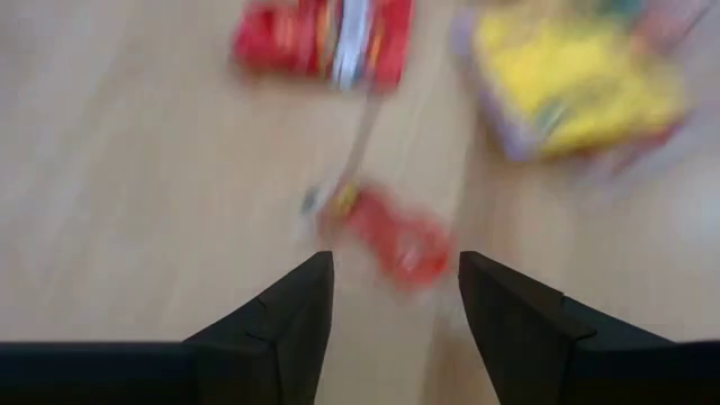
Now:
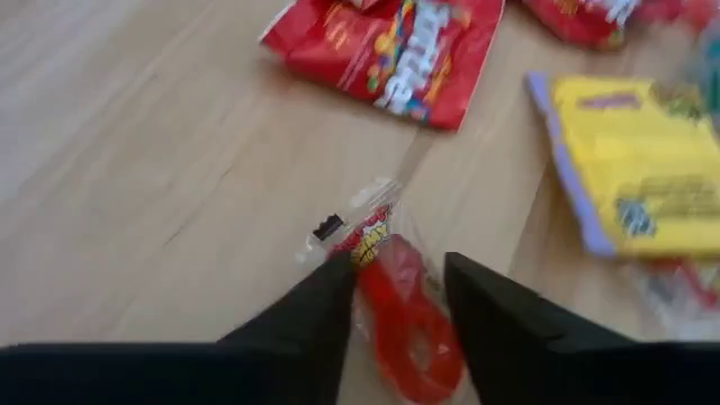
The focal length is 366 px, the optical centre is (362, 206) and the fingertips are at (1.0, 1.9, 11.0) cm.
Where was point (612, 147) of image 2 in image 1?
[526, 69]
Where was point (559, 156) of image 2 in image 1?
[485, 87]
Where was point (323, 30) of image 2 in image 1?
[273, 33]
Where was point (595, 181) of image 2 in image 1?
[515, 99]
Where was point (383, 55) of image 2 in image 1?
[324, 44]
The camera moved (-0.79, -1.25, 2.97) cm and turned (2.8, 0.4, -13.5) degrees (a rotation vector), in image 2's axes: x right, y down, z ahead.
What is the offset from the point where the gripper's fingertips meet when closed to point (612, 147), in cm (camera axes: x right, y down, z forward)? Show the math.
In image 1: (526, 69)
Lens distortion: small
Corrected for the turn = (526, 69) rotated by (-2.8, -0.4, 13.5) degrees = (546, 130)
Shift in x = 546 − 612 = -66 px
Pixels from centre = 546 − 362 = 184 px
Depth = (focal length × move right − pixels from centre × move ahead) / shift = (366 × (-0.79) − 184 × 2.97) / (-66) = (-289.14 − 546.48) / (-66) = -835.62 / (-66) = 12.7 cm
Right of the camera = (x − centre x) × depth / focal length = (612 − 362) × 12.7 / 366 = 8.7 cm
Down from the camera = (y − centre y) × depth / focal length = (147 − 206) × 12.7 / 366 = -2.0 cm
Offset = (right, down, depth) − fingertips = (8.7, -2.0, 12.7) − (1.0, 1.9, 11.0) = (7.7, -3.9, 1.7) cm
If I closed now, would that point be between the fingertips? no
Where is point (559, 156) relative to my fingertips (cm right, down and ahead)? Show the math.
In image 1: (485, 87)
Lens distortion: small
Corrected for the turn = (485, 87) rotated by (-2.8, -0.4, 13.5) degrees = (503, 138)
Shift in x = 503 − 559 = -56 px
Pixels from centre = 503 − 362 = 141 px
Depth = (focal length × move right − pixels from centre × move ahead) / shift = (366 × (-0.79) − 141 × 2.97) / (-56) = (-289.14 − 418.77) / (-56) = -707.91 / (-56) = 12.6 cm
Right of the camera = (x − centre x) × depth / focal length = (559 − 362) × 12.6 / 366 = 6.8 cm
Down from the camera = (y − centre y) × depth / focal length = (156 − 206) × 12.6 / 366 = -1.7 cm
Offset = (right, down, depth) − fingertips = (6.8, -1.7, 12.6) − (1.0, 1.9, 11.0) = (5.8, -3.6, 1.6) cm
If I closed now, would that point be between the fingertips? no
